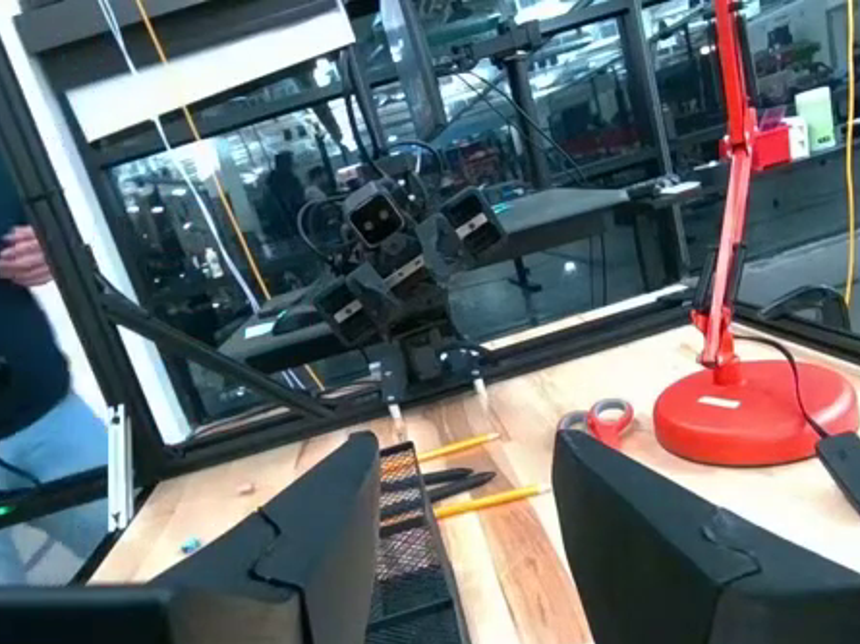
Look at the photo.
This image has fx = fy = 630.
the red desk lamp side relative to gripper (left/right): Right.
end effector to the red desk lamp axial: 32.7 centimeters.
